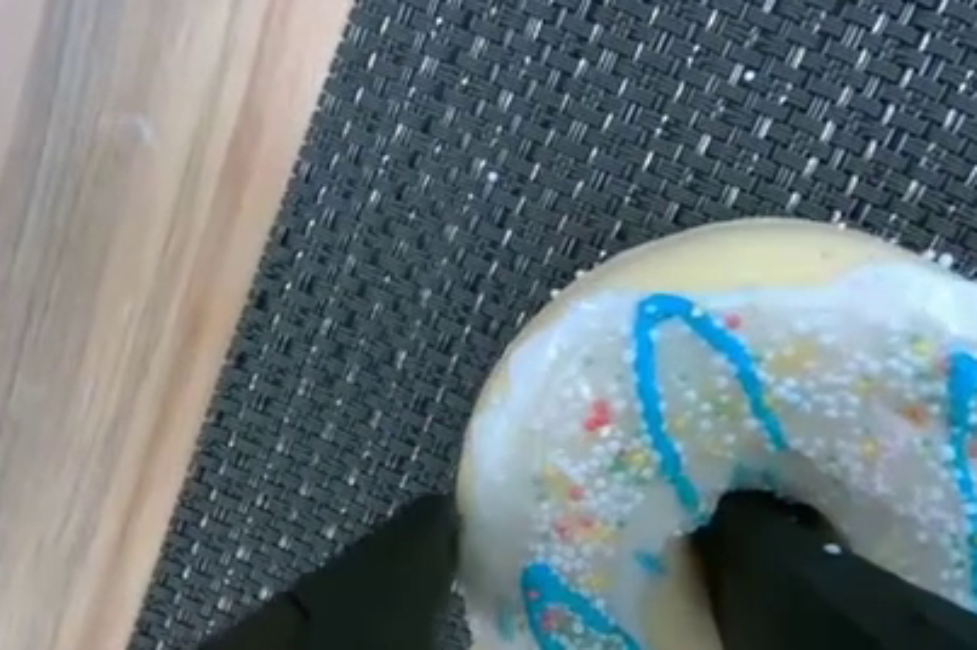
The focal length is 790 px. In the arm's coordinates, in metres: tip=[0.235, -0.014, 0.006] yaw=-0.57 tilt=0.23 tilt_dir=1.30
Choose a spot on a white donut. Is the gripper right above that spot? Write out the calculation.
White donut: pixel (869, 413)
Spot straight below the gripper: (587, 534)
Gap right in the image: about 0.031 m
Gap up in the image: about 0.020 m
Image right, in the arm's axes = (cos(yaw), sin(yaw)) = (cos(-0.57), sin(-0.57)) = (0.842, -0.540)
Image up, in the arm's axes = (-sin(yaw), cos(yaw)) = (0.540, 0.842)
Move = gap right * image right + gap up * image up = 0.031 * (0.842, -0.540) + 0.020 * (0.540, 0.842) = (0.037, 0.000) m
New position = tip + move = (0.235, -0.014) + (0.037, 0.000) = (0.272, -0.014) m
Distance to move = sqrt(0.037^2 + 0.000^2) = 0.037 m
Lined up (within 0.02 m)? 0.037 >= 0.02, so no
